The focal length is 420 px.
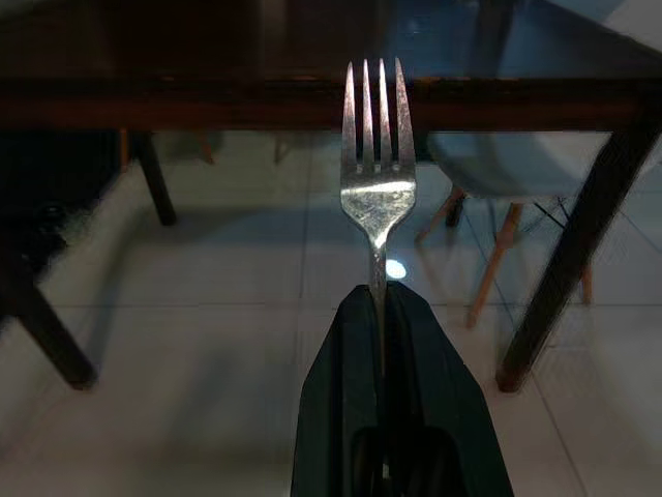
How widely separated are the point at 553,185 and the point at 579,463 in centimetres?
54.0

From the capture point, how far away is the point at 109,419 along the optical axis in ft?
2.79

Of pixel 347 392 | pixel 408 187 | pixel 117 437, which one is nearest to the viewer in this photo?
pixel 347 392

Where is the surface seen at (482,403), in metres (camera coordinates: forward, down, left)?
(0.083, 0.032, -0.030)

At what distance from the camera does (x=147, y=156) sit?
1.19 m

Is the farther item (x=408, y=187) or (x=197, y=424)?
(x=197, y=424)

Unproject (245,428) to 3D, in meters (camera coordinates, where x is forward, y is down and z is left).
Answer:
(0.833, 0.368, 0.172)

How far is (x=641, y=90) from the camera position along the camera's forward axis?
18.36 inches

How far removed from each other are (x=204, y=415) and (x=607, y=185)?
2.697 feet

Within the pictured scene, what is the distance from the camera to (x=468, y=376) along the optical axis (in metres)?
0.08

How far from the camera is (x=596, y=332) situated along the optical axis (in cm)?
100.8

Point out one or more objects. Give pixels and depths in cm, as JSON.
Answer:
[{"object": "silver fork", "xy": [377, 176], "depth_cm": 11.9}]

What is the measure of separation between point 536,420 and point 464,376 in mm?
936

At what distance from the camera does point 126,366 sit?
0.94 m

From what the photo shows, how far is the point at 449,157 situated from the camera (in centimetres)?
93.0

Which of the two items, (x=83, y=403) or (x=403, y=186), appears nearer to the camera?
(x=403, y=186)

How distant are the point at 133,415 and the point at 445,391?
953 mm

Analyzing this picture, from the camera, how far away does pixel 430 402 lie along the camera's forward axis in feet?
0.22
